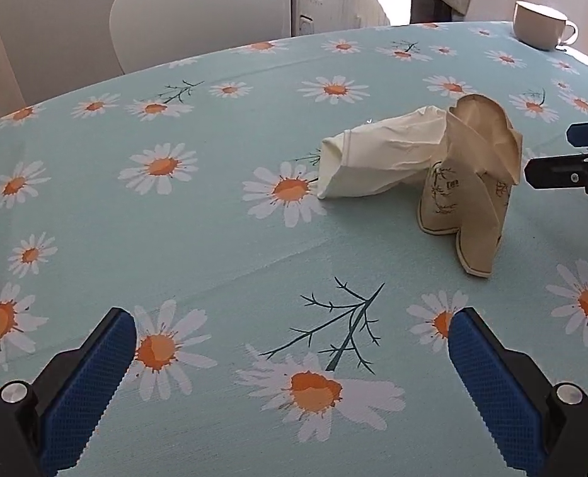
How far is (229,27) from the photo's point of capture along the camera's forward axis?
2.447 feet

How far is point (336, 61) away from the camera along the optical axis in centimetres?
41.0

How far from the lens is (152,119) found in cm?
32.0

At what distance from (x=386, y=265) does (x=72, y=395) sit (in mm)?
172

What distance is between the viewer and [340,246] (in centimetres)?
22.0

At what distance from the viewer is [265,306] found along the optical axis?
19.3 cm

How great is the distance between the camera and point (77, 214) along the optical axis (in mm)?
237

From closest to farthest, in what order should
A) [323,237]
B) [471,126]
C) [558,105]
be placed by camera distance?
[471,126], [323,237], [558,105]

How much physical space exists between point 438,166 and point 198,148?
0.18 metres

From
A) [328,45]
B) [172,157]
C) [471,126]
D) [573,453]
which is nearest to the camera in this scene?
[573,453]

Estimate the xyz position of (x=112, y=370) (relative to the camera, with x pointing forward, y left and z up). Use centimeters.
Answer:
(9.6, 5.0, -3.8)

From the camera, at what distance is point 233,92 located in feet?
1.16

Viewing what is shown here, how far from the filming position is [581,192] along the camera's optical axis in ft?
0.83

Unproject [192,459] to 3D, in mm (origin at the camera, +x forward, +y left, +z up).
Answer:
(139, 41, -93)

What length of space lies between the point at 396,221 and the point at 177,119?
0.21 m

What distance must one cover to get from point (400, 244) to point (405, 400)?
9.5cm

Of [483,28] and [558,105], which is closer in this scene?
[558,105]

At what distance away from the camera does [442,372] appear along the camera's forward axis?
0.543 ft

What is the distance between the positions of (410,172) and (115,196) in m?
0.20

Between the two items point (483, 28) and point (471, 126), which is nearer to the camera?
point (471, 126)

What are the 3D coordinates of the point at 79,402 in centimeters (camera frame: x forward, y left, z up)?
(7.6, 5.0, -4.0)

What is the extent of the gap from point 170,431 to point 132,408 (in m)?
0.02

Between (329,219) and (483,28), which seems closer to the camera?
(329,219)
